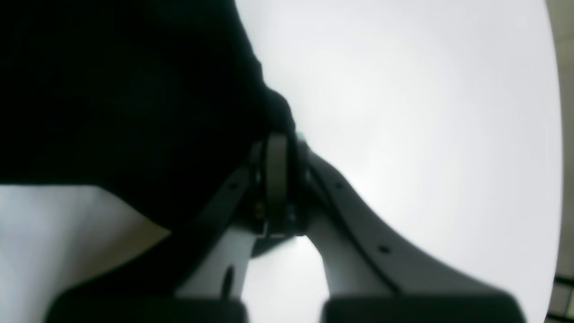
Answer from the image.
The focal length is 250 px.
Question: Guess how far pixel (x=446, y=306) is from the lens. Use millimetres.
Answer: 38

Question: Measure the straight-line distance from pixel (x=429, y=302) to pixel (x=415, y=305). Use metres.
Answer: 0.002

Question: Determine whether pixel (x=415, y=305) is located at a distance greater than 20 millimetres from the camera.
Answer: Yes

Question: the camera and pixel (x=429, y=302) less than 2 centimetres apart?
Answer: No

